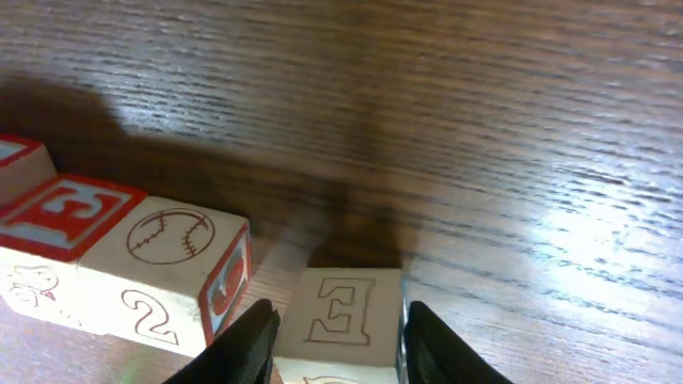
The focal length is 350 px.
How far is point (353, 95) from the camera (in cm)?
7.4
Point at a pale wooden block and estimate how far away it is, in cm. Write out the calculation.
Position in the image: (337, 345)
Endpoints: (281, 325), (401, 325)
Span in the image = 401 - 281 = 120 px
True span: about 2.9 cm
Distance from the camera = focal length * true span / span in the image = 350 * 2.9 / 120 = 8.5 cm
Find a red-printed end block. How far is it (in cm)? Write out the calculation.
Position in the image: (224, 288)
Endpoints: (203, 329), (250, 239)
Span in the image = sqrt((250 - 203)^2 + (329 - 239)^2) = 102 px
True span: about 2.8 cm
Distance from the camera = focal length * true span / span in the image = 350 * 2.8 / 102 = 9.6 cm
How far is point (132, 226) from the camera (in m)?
0.090
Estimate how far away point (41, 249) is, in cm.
8.1
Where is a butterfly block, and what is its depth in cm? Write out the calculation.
Position in the image: (56, 222)
Endpoints: (41, 319), (79, 177)
Span in the image = sqrt((79 - 41)^2 + (319 - 177)^2) = 147 px
True span: about 4.0 cm
Distance from the camera = focal length * true span / span in the image = 350 * 4.0 / 147 = 9.5 cm
